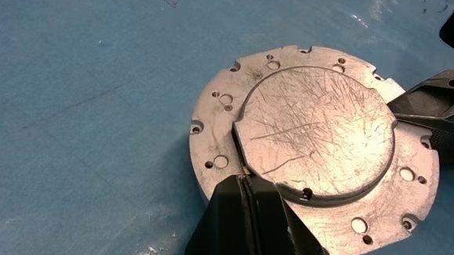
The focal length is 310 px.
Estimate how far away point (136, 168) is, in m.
0.14
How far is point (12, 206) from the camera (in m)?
0.13
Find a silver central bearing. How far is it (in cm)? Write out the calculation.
Location: (294, 115)
Edges: (205, 88), (430, 204)
Apparent span = sqrt((430 - 205)**2 + (204 - 88)**2) = 253 px
Physical span ~ 9.3 cm
Depth = focal length * physical span / apparent span = 310 * 9.3 / 253 = 11.4 cm
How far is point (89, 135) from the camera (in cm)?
14.8
